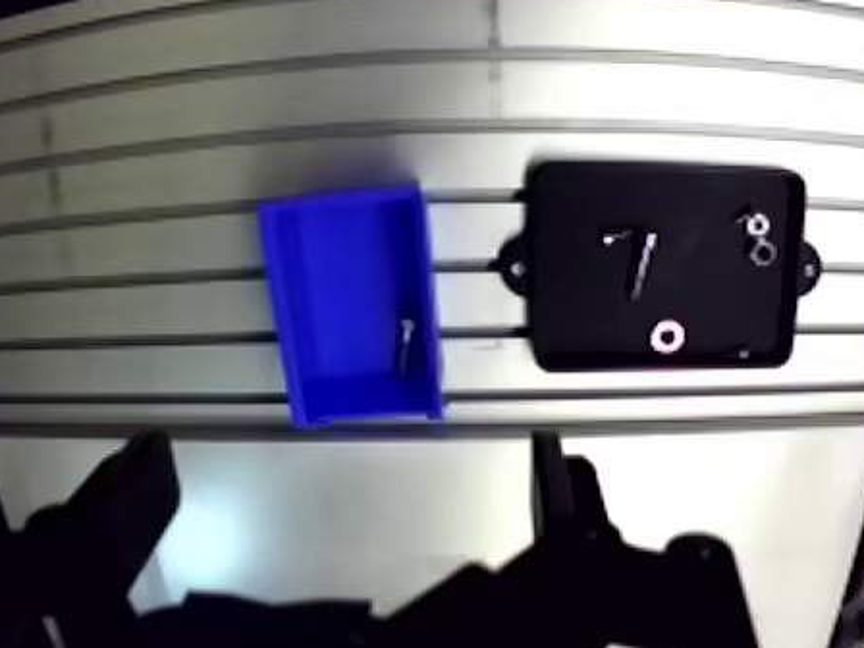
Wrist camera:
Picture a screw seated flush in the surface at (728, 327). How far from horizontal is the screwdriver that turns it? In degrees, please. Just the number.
88
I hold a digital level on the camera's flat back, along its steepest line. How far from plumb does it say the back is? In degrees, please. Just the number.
74
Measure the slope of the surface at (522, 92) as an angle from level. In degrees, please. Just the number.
0
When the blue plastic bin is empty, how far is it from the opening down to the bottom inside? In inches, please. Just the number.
2.8
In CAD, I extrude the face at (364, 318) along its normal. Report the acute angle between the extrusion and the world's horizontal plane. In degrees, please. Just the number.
89
